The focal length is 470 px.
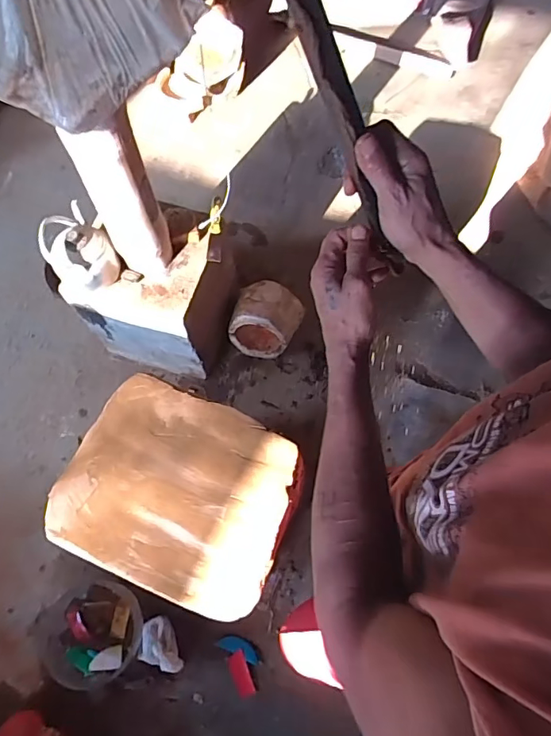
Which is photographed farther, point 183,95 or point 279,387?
point 183,95

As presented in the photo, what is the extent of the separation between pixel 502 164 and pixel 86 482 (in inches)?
76.20

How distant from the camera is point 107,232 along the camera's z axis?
1.143 meters

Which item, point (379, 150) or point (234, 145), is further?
point (234, 145)

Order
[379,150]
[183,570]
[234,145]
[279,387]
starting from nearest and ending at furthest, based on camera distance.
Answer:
[379,150], [183,570], [279,387], [234,145]

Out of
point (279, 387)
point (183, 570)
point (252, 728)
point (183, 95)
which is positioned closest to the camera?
point (183, 570)

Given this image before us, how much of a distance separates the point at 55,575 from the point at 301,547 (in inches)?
26.98

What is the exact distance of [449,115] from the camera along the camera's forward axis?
6.279 feet

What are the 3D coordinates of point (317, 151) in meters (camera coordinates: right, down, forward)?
(0.160, -0.828, 1.806)

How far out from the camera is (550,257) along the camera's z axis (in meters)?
1.667

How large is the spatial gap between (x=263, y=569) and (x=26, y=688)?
0.904 m

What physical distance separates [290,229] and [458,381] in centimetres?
83.4

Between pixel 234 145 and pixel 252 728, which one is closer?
pixel 252 728

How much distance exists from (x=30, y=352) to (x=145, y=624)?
2.937 feet

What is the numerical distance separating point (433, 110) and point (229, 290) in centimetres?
113.7

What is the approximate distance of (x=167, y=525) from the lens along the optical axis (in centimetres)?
76.7

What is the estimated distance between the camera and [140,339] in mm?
1359

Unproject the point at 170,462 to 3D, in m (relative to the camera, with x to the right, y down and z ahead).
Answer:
(-0.178, 0.160, 0.797)

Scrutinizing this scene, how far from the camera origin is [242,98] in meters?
1.882

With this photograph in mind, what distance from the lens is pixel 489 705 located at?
0.192 m

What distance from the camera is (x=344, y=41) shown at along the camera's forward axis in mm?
1978

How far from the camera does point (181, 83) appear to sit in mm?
1783

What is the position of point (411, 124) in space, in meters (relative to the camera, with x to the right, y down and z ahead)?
(0.548, -0.979, 1.897)
